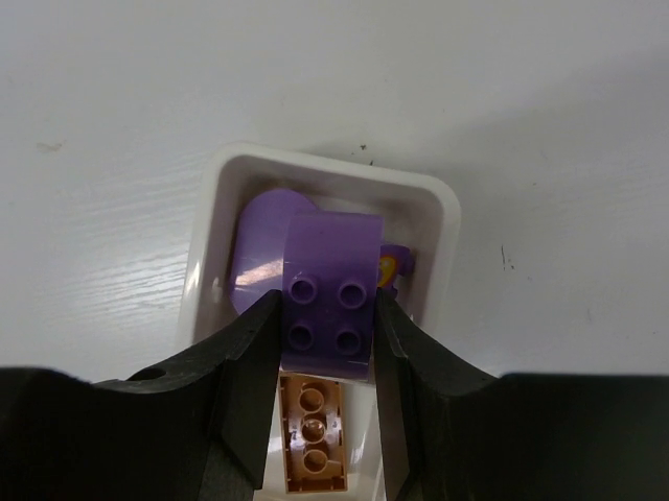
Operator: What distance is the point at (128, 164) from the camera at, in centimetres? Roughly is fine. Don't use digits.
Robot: Twenty-two centimetres.
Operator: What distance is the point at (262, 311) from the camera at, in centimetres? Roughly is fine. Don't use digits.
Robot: Twelve centimetres.
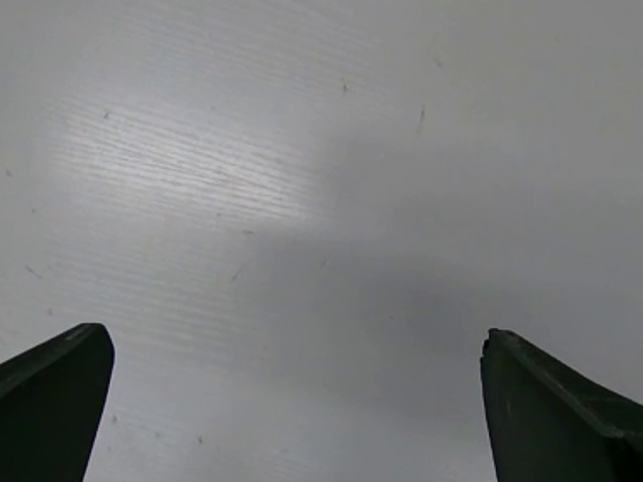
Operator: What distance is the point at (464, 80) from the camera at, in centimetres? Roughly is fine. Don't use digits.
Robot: Thirty-seven centimetres.
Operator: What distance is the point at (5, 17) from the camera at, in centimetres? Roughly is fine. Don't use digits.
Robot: Thirty-six centimetres.
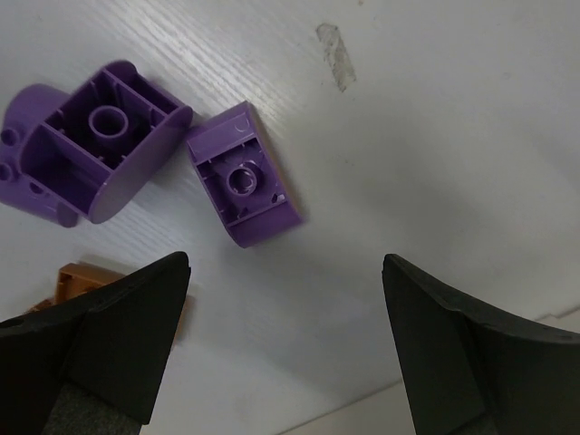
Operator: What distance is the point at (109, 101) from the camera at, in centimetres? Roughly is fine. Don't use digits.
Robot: Fourteen centimetres.
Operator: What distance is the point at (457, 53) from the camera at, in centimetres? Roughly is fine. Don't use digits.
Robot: Sixteen centimetres.
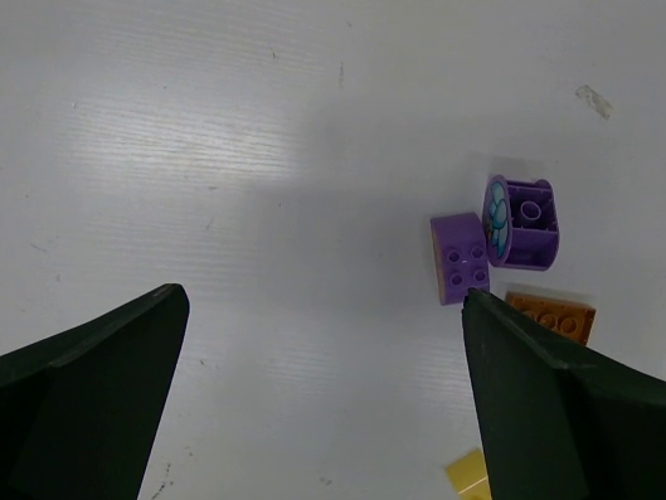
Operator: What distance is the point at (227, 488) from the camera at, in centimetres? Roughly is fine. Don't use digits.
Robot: Thirty-seven centimetres.
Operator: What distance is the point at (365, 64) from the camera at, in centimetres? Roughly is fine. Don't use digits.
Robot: Thirty-two centimetres.
